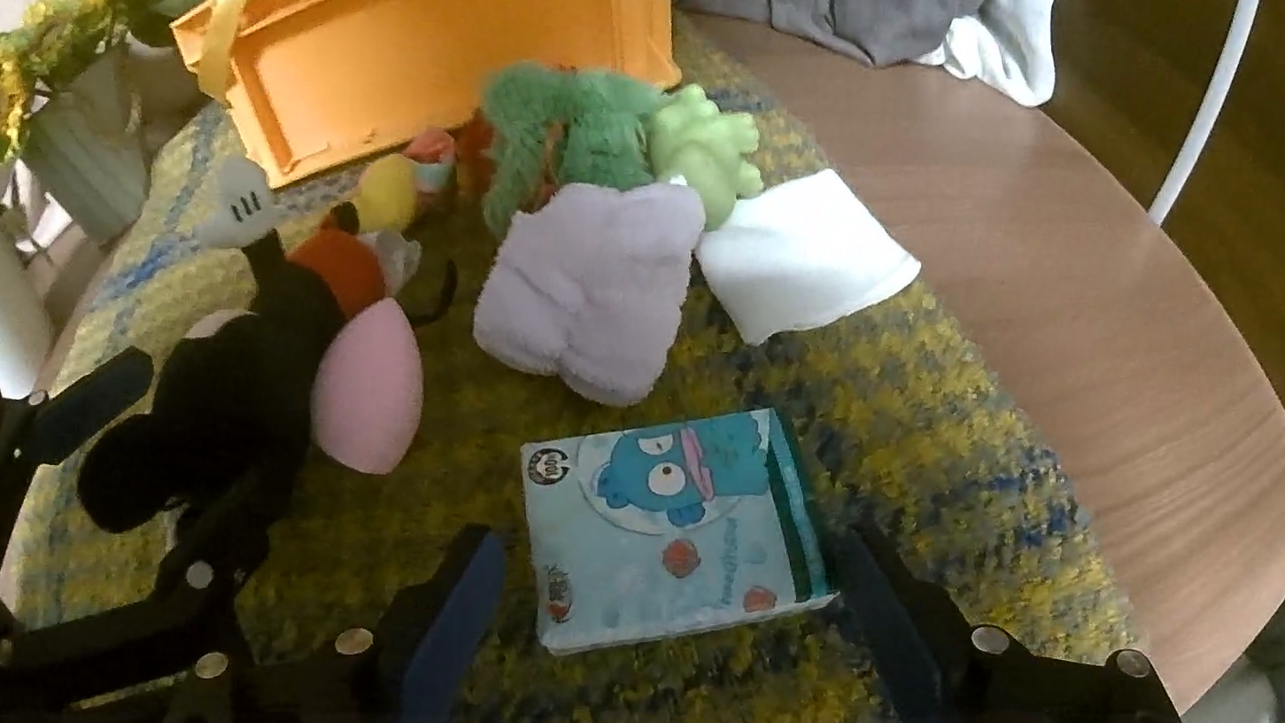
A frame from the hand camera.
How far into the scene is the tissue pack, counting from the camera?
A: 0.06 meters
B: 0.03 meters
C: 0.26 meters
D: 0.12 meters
D
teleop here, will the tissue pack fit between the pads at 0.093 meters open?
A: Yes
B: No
A
